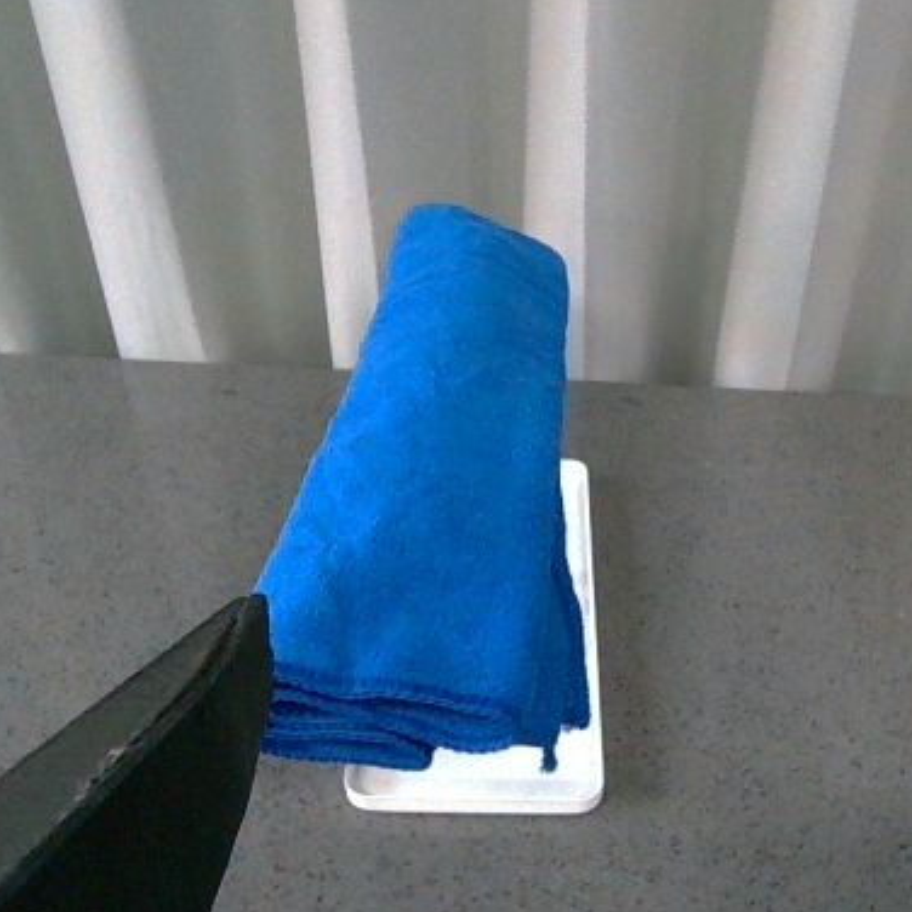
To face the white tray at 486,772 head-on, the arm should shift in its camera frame down.
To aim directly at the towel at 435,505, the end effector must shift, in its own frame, down.
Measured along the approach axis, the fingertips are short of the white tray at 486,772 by 20.6 centimetres.
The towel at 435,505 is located 24.3 centimetres from the end effector's fingertips.
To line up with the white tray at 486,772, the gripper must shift left.
